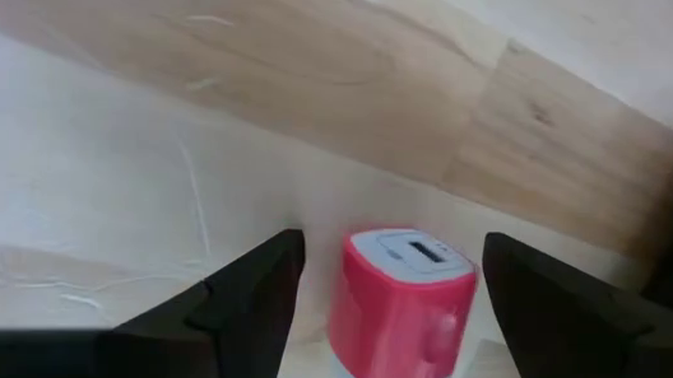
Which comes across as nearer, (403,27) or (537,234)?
(403,27)

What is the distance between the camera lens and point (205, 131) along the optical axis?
94mm

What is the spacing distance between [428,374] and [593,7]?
0.329 feet

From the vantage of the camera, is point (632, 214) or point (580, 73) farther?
point (632, 214)

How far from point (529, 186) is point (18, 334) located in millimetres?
119

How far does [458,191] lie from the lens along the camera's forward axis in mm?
114

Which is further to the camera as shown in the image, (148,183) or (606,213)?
(606,213)

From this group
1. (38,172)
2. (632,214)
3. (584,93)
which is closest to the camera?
(38,172)

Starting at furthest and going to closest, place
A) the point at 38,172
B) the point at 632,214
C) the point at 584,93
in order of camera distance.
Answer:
1. the point at 632,214
2. the point at 584,93
3. the point at 38,172

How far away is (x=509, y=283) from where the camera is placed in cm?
9.0

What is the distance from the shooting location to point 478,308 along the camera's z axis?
5.18 inches

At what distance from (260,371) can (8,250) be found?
6.4 centimetres

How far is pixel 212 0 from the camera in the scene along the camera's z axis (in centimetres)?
8.4

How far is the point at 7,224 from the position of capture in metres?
0.092

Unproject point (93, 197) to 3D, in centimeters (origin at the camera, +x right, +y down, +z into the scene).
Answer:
(-5.4, 0.2, 9.4)

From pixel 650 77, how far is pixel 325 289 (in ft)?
0.367

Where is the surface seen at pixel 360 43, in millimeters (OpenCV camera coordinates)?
(5, -33, 94)

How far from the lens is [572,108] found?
0.369ft

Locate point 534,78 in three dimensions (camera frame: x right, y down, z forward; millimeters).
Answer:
(53, -29, 107)

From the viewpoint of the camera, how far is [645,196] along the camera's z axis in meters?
0.131

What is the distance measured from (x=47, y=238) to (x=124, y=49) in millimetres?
47

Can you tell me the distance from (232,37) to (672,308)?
0.151 m

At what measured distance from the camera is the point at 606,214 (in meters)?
0.130
